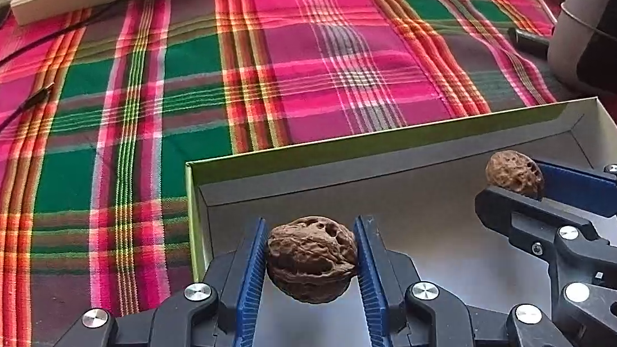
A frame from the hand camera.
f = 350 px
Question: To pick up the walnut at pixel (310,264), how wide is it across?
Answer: approx. 1.1 in

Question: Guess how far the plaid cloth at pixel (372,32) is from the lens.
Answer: approx. 9.2 in

